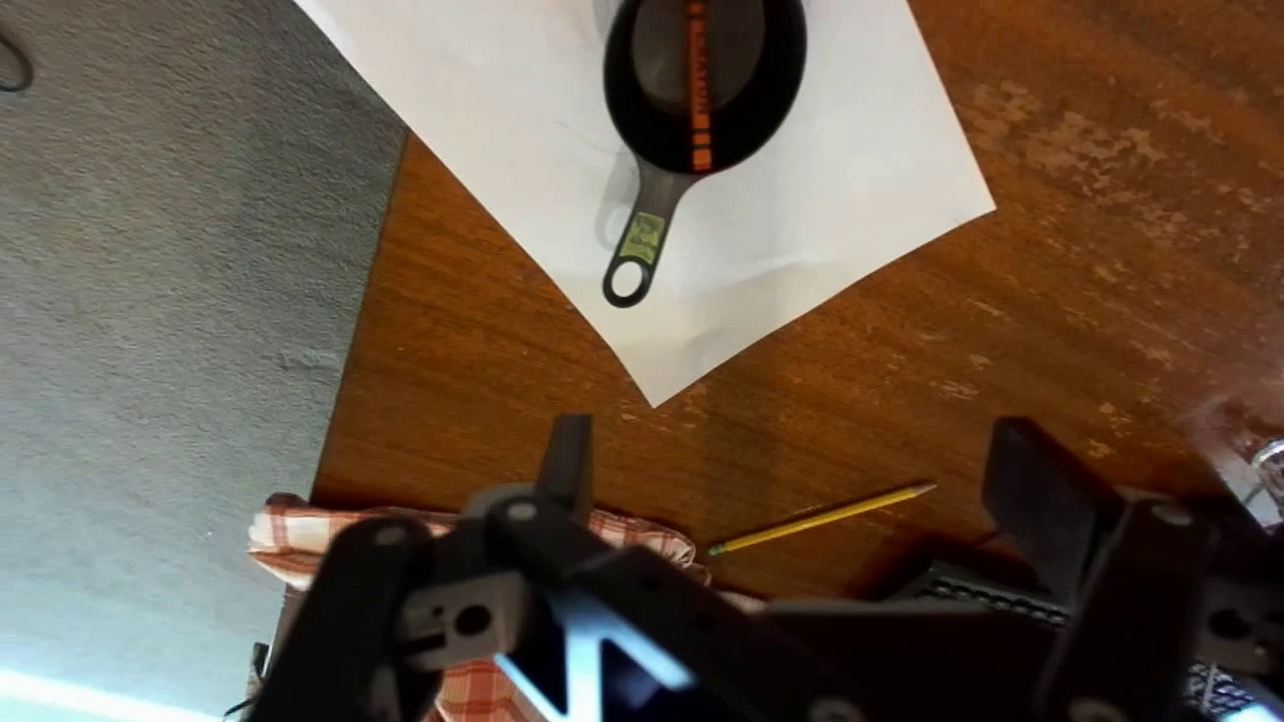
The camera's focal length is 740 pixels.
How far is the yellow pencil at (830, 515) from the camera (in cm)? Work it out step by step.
Real span ≈ 17.1 cm
Edges: (708, 551), (935, 485)
Apparent span = √((935 - 708)² + (551 - 485)²) = 236 px
Distance from the camera = focal length × real span / apparent span = 740 × 17.1 / 236 = 53.6 cm
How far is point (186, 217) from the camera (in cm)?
117.6
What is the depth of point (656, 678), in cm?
8.2
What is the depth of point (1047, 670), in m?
0.075
